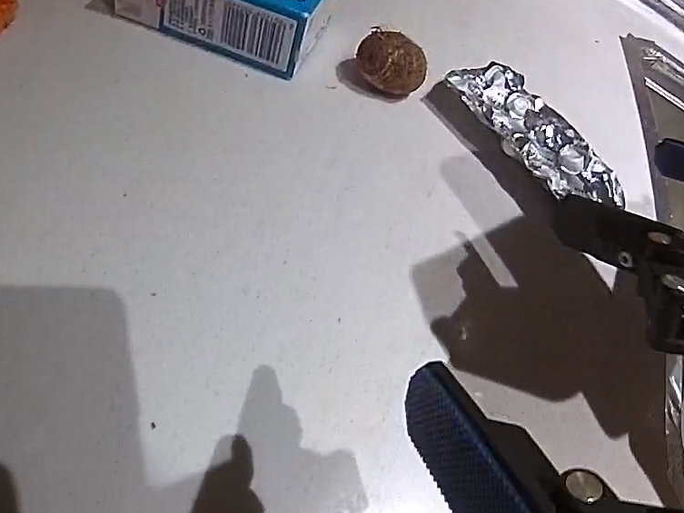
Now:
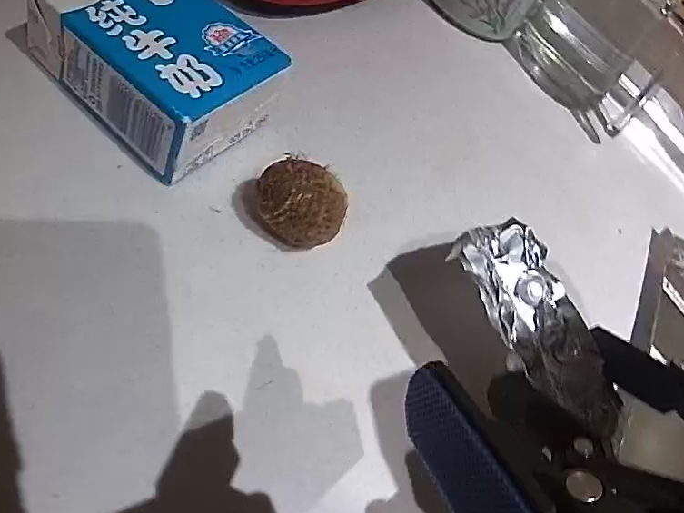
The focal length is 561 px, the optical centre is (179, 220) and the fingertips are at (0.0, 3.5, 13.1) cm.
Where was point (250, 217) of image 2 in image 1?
[358, 85]
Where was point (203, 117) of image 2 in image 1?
[313, 12]
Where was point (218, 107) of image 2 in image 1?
[318, 4]
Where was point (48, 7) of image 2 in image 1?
out of view
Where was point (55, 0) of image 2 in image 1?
out of view
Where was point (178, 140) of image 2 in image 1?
[299, 35]
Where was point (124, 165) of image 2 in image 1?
[248, 73]
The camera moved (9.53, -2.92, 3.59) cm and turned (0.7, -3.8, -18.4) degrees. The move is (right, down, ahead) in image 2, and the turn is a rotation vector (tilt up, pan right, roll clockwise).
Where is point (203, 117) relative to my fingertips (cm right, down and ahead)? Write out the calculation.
In image 1: (313, 12)
Lens distortion: too large to triangulate
Depth ~ 19.9 cm
Right of the camera = (x - centre x) * depth / focal length = (203 - 179) * 19.9 / 561 = 0.9 cm
Down from the camera = (y - centre y) * depth / focal length = (117 - 220) * 19.9 / 561 = -3.7 cm
From the fingertips = (right, down, depth) - fingertips = (0.9, -3.7, 19.9) - (0.0, 3.5, 13.1) = (0.9, -7.2, 6.8) cm
Is that point where the fingertips would close? no
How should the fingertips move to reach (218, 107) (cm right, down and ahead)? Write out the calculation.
In image 1: (318, 4)
Lens distortion: too large to triangulate
Depth ~ 20.4 cm
Right of the camera = (x - centre x) * depth / focal length = (218 - 179) * 20.4 / 561 = 1.4 cm
Down from the camera = (y - centre y) * depth / focal length = (107 - 220) * 20.4 / 561 = -4.1 cm
From the fingertips = (right, down, depth) - fingertips = (1.4, -4.1, 20.4) - (0.0, 3.5, 13.1) = (1.4, -7.6, 7.3) cm
Is that point where the fingertips would close? no
